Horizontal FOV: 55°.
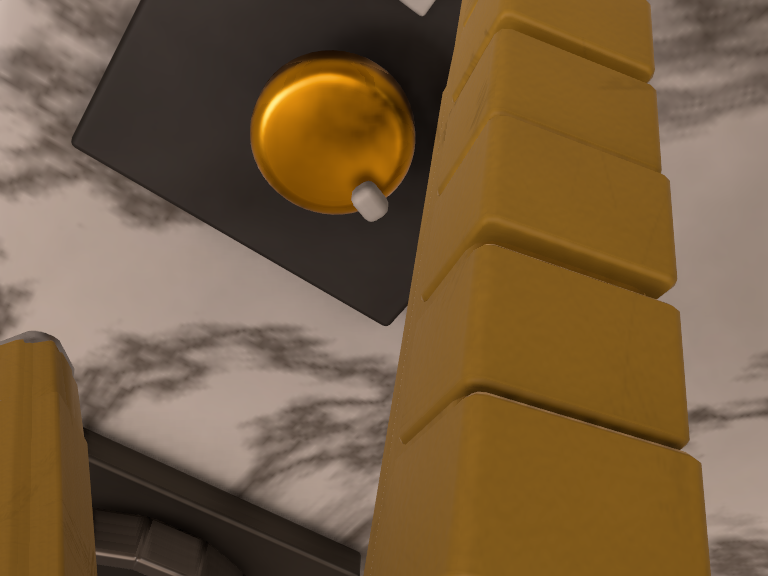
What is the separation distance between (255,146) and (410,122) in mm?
34

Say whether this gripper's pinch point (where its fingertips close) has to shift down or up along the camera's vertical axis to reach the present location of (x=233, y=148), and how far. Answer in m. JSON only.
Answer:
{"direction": "up", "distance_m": 0.040}

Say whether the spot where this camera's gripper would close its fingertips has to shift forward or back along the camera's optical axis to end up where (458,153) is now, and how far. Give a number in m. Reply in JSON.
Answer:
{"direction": "back", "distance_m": 0.073}

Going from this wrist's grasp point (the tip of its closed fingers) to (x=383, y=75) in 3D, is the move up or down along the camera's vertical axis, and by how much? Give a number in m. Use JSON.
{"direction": "up", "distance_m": 0.049}

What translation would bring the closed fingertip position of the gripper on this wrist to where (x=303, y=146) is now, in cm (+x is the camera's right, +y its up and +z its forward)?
(-1.3, 3.5, 1.6)

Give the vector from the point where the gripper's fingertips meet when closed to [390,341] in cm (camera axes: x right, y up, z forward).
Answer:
(0.6, -1.2, 8.9)

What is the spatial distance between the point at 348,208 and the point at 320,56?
3.3 centimetres

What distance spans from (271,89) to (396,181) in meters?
0.033

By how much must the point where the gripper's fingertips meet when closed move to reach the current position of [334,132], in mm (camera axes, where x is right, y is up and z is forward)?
(-7, 38, 14)

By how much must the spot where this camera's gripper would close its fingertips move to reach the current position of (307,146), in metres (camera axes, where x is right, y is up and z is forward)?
(-0.013, 0.035, 0.016)

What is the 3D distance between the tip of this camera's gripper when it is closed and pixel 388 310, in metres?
0.073

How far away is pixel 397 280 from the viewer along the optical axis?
208 mm

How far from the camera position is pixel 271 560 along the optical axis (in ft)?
0.904

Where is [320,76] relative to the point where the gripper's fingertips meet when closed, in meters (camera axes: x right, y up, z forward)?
(-0.009, 0.048, 0.008)

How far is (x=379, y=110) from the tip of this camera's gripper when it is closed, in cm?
4.3

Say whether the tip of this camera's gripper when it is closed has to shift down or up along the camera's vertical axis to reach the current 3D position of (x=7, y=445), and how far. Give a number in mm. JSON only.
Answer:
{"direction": "down", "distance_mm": 20}

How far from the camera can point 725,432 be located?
0.821ft

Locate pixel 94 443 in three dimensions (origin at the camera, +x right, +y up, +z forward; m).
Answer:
(-0.099, -0.053, 0.251)

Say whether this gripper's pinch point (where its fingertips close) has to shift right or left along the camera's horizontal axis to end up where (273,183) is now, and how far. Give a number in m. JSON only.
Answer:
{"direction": "left", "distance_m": 0.021}

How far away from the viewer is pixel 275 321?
0.227 meters
